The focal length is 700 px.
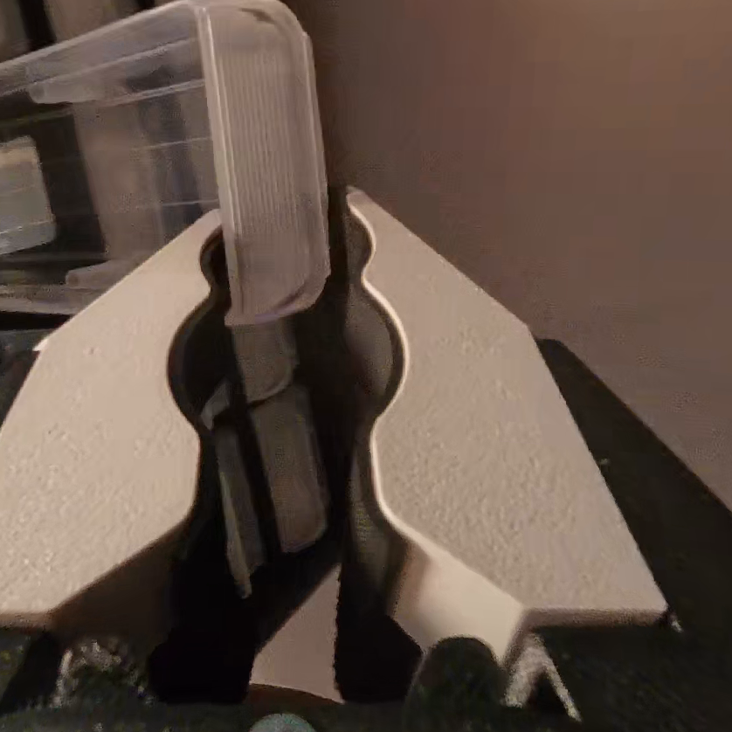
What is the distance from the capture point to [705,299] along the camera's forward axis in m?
0.233

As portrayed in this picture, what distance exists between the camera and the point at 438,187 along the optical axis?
259mm

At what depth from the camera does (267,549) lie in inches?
10.39

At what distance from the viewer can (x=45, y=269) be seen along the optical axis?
180 mm

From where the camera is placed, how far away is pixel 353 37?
253mm

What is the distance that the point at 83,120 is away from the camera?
0.174 m

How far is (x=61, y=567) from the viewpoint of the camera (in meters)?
0.067
